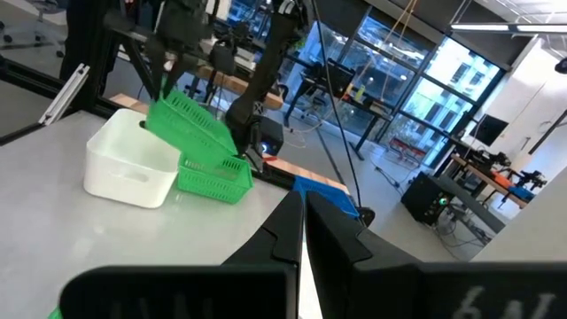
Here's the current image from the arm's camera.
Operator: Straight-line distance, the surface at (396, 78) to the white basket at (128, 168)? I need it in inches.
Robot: They're about 177.9 in apart.
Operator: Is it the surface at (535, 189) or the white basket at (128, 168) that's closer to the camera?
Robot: The white basket at (128, 168) is the nearer one.
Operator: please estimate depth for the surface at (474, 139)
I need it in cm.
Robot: Around 369.1 cm.
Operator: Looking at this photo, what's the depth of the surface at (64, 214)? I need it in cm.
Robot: 40.1 cm, roughly.
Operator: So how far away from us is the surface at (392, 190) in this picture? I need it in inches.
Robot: Approximately 154.8 in.
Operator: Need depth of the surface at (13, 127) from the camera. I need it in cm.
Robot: The camera is 51.1 cm from the surface at (13, 127).
